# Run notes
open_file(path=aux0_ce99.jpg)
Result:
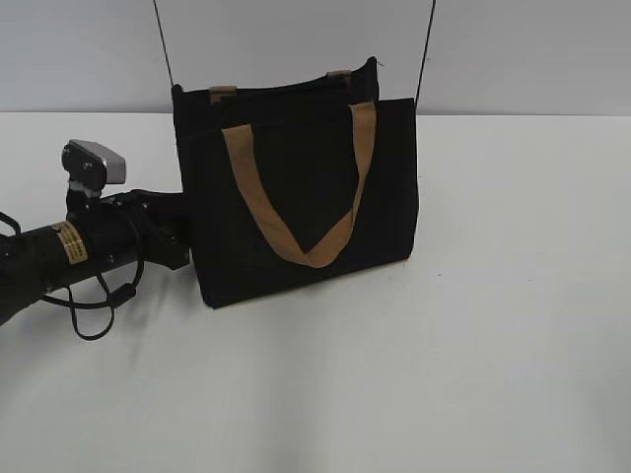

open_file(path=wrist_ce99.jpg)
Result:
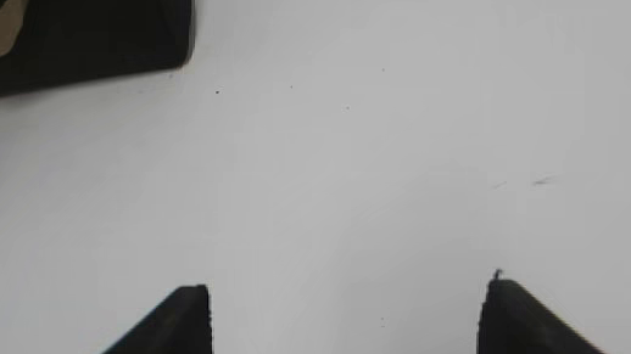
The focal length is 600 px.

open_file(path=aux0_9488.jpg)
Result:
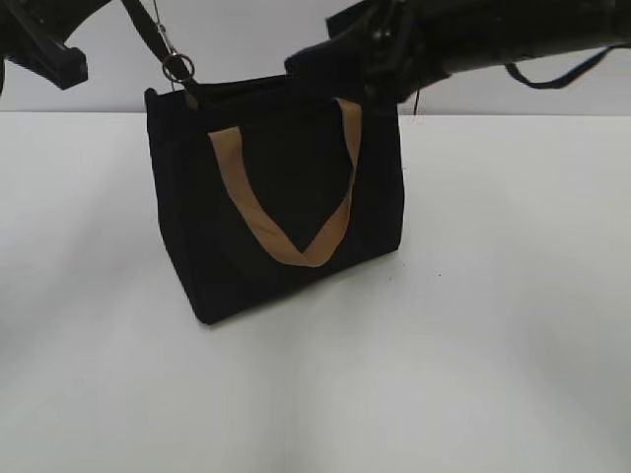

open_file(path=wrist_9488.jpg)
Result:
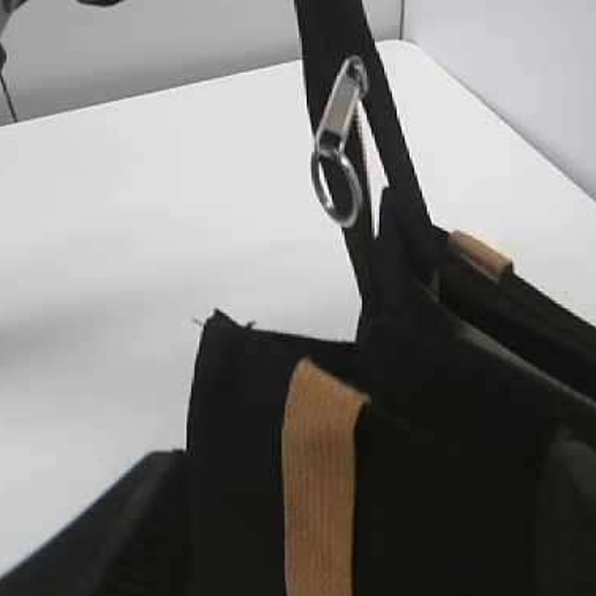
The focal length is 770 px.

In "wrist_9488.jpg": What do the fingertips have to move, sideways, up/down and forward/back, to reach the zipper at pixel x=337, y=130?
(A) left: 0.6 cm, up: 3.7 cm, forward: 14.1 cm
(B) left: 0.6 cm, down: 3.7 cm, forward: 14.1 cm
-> A
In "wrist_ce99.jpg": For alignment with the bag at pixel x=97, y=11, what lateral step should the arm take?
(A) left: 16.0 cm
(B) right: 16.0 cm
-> A
